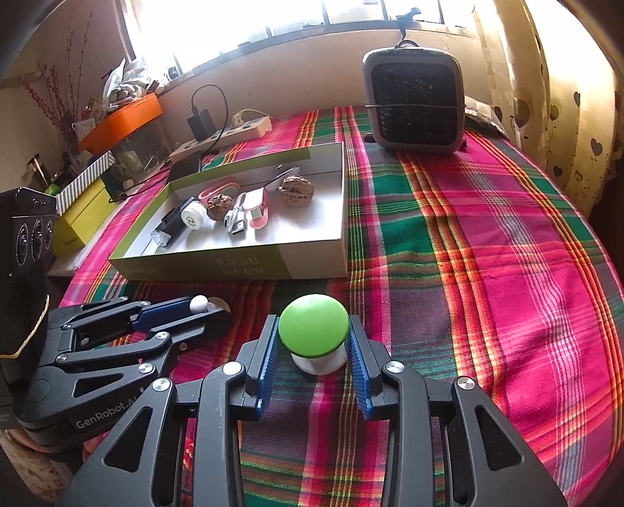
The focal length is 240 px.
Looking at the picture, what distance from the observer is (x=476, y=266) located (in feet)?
0.445

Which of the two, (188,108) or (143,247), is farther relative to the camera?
(188,108)

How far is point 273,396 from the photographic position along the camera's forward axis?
114 millimetres

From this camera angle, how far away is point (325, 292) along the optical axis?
0.493 ft

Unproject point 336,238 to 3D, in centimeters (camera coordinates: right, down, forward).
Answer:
(1.4, -1.3, 13.1)

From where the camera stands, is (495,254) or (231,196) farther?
(231,196)

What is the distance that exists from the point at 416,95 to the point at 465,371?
0.839ft

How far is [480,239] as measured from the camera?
0.487ft

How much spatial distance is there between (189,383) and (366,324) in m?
0.097

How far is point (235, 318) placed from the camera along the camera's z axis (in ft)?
0.506

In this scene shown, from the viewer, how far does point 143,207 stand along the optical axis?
0.347m

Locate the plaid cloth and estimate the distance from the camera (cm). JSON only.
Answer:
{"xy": [488, 273], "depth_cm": 12.9}

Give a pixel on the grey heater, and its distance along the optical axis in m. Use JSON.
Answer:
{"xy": [415, 100], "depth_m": 0.196}

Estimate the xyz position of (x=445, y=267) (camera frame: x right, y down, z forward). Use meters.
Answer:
(0.090, 0.004, 0.142)

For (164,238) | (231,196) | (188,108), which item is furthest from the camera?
(188,108)

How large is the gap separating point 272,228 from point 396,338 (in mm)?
137

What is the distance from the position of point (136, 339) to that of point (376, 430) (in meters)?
0.191

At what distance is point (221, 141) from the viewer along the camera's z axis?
1.401 feet

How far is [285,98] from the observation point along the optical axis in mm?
491
